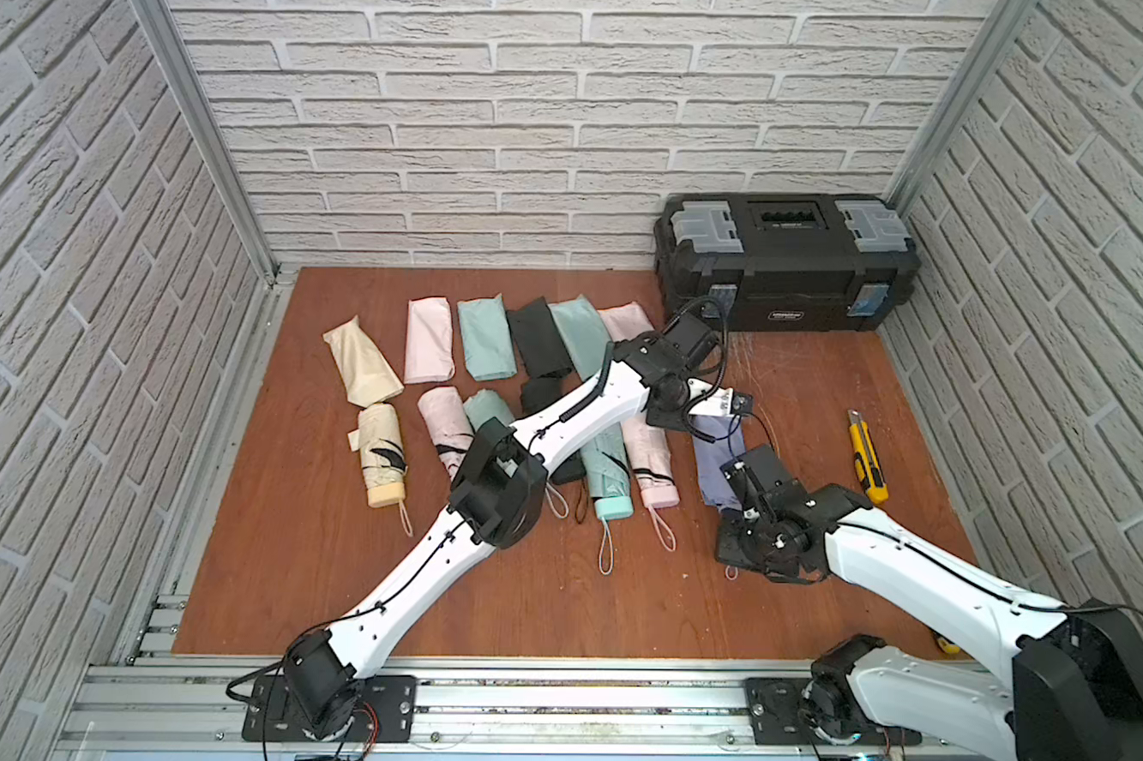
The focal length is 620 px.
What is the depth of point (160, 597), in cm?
86.3
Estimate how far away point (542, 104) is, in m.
1.008
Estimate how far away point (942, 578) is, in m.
0.509
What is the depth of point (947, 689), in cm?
54.6
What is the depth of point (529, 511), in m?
0.666
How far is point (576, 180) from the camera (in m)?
1.124
